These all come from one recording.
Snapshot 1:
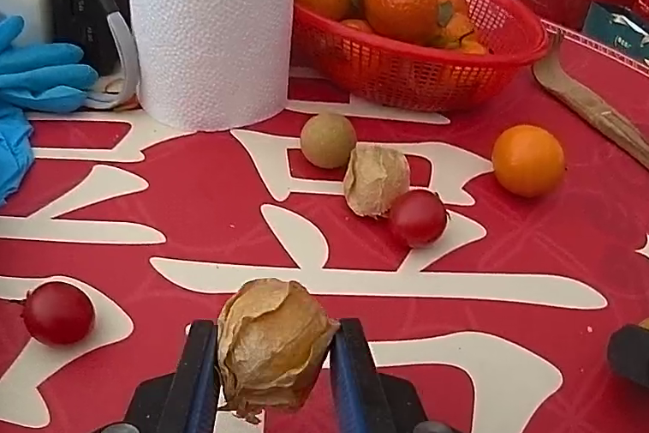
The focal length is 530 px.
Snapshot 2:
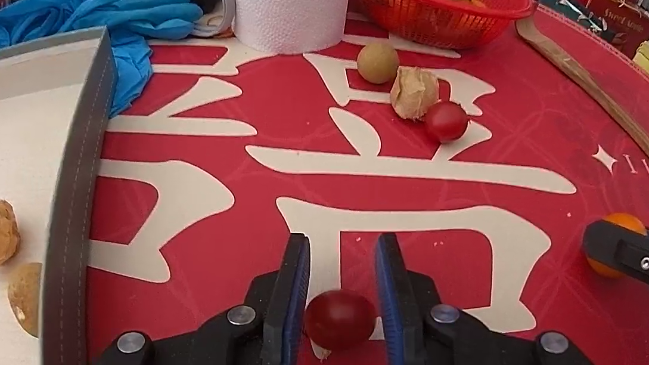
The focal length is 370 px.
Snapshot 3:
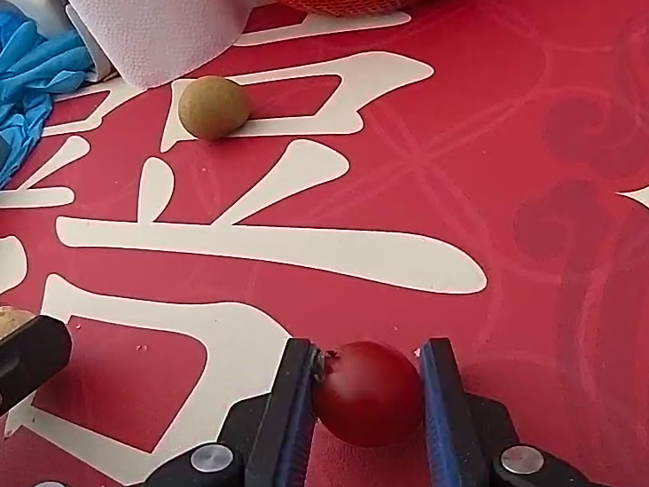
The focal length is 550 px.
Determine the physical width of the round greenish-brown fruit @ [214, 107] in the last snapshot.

Best guess: 1.1 inches.

